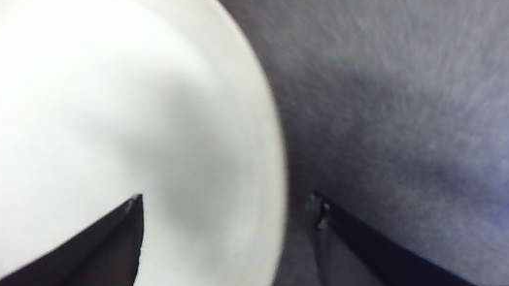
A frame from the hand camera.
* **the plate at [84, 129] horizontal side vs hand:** left
